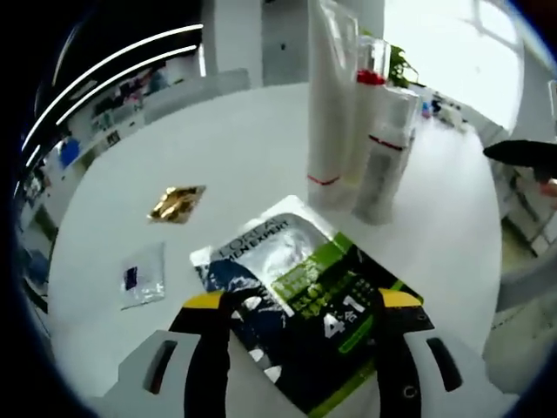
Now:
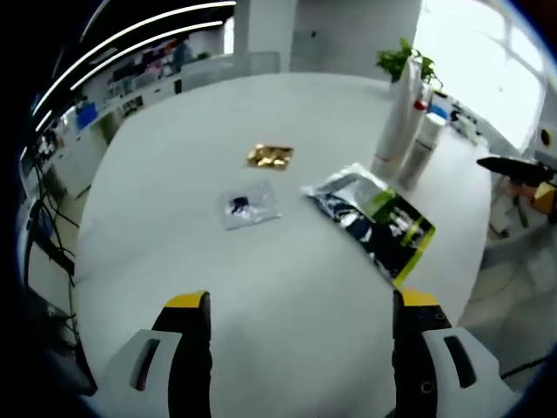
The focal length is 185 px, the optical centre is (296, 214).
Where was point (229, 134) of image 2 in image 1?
[152, 177]
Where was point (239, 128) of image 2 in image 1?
[164, 167]
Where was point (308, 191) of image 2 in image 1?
[199, 257]
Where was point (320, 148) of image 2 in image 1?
[241, 179]
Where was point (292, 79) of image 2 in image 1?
[251, 95]
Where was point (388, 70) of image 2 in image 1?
hidden
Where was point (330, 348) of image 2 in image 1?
out of view
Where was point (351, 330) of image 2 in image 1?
out of view
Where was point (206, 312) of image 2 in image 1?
on the gripper
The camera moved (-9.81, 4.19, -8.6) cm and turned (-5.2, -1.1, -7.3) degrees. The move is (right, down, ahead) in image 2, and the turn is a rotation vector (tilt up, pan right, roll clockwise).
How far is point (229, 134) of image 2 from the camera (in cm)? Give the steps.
In image 1: (152, 177)
Lens distortion: too large to triangulate
Depth by eye ≈ 32.3 cm
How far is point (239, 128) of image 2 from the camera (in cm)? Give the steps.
In image 1: (164, 167)
Lens distortion: too large to triangulate
Depth by eye ≈ 34.0 cm
